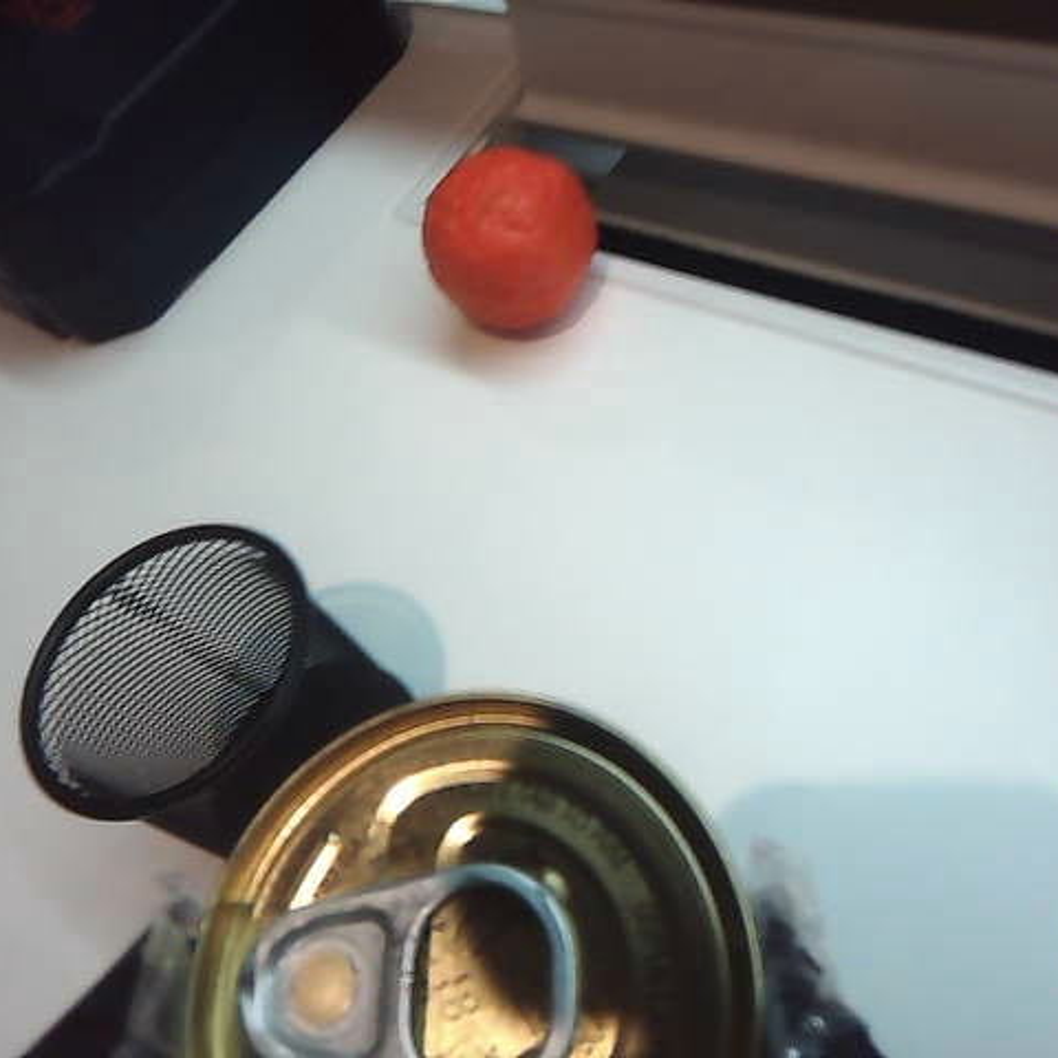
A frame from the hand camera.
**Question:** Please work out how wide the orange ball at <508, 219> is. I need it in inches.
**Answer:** 2.8

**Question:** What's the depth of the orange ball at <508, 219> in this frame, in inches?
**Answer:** 15.8

